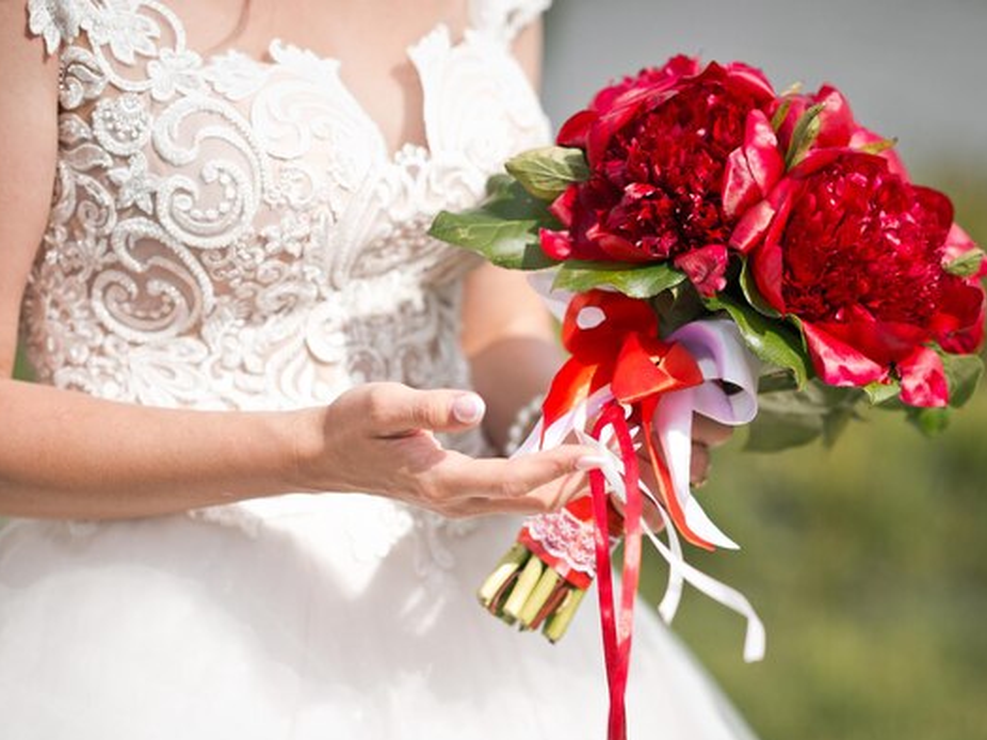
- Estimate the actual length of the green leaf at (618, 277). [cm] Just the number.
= 7.1
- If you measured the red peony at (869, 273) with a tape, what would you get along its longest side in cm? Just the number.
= 15.2
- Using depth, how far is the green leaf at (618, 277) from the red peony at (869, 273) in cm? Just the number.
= 13.8
